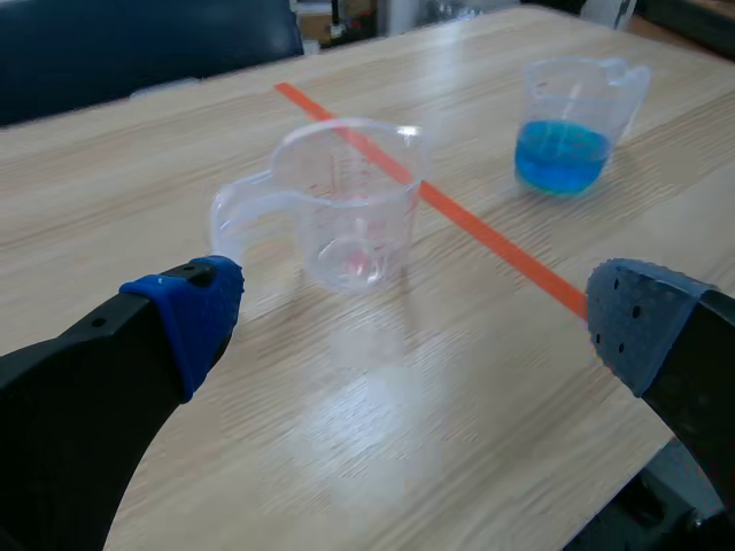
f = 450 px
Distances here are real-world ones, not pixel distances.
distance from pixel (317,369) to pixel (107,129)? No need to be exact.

Around 392 millimeters.

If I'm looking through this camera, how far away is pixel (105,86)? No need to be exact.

Around 615 millimeters.

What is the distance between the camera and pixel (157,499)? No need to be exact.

Around 218 millimeters.

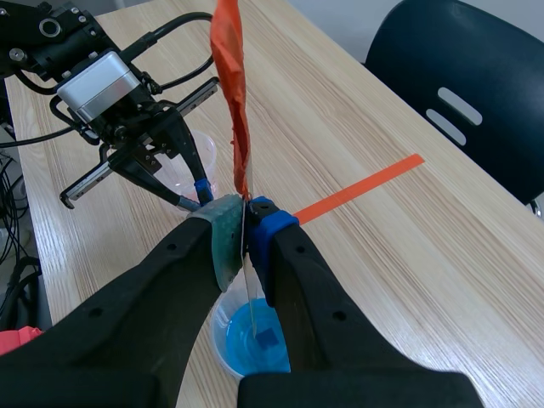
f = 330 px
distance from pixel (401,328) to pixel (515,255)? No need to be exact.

Around 185 millimeters.

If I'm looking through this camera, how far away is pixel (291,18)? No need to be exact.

Around 714 millimeters.

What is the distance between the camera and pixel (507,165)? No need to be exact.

Around 589 millimeters.

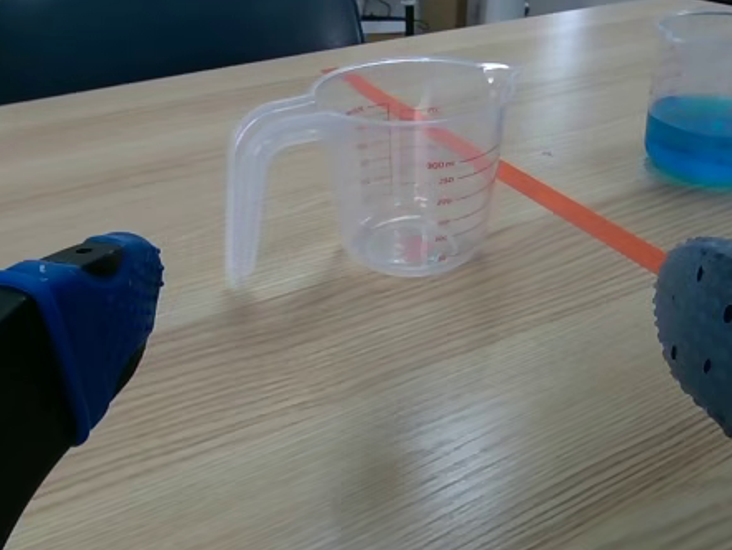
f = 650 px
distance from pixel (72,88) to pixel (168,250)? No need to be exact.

Around 438 millimeters.

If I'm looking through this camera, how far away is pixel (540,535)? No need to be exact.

Around 208 millimeters.

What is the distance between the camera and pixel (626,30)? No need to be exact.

Around 727 millimeters.

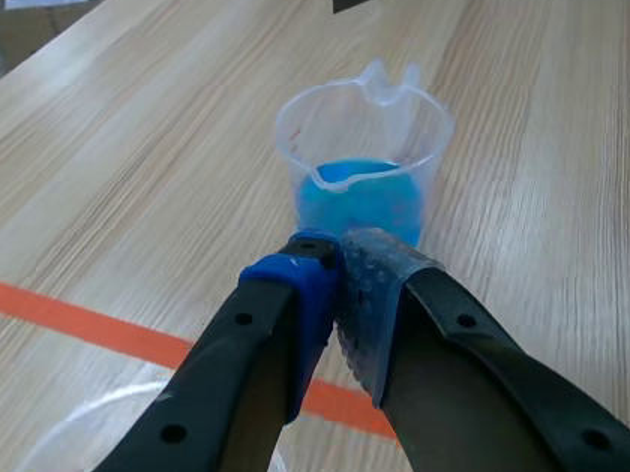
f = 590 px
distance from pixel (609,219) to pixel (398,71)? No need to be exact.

Around 235 millimeters.

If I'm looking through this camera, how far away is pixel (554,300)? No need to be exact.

Around 345 millimeters.

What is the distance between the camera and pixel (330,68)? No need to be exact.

Around 553 millimeters.

